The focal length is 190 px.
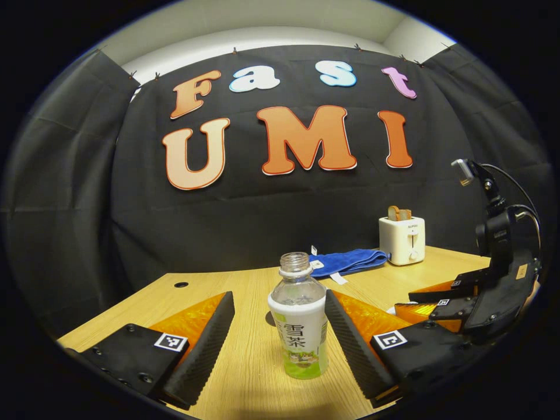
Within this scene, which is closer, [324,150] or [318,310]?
[318,310]

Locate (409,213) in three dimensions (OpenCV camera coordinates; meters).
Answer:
(0.424, 0.012, 0.505)

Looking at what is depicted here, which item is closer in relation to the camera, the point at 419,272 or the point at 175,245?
the point at 419,272

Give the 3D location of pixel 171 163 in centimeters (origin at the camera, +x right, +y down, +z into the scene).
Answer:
(-42.1, -20.7, 61.6)

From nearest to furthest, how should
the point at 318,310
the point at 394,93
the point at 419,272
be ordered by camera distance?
the point at 318,310, the point at 419,272, the point at 394,93

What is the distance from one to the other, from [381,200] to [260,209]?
459 millimetres

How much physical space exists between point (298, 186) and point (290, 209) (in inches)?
3.62

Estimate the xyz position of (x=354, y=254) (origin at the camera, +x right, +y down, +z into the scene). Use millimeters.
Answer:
(247, 167, 568)

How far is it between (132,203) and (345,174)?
862 mm

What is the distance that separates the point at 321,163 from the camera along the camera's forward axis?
23.88 inches

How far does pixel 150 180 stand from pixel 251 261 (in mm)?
549

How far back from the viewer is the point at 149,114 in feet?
2.069

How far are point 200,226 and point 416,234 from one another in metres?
0.706

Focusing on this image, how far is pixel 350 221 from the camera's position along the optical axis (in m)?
0.647

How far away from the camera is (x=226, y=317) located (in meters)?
0.111

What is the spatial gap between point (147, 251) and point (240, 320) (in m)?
0.573

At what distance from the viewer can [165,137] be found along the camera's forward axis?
618 mm

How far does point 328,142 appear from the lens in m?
0.600

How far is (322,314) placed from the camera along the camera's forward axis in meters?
0.123

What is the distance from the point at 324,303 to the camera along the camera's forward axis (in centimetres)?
12.5

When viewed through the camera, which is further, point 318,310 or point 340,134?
point 340,134

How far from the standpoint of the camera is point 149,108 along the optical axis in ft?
2.070

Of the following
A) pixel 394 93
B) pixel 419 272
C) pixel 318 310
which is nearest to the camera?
pixel 318 310
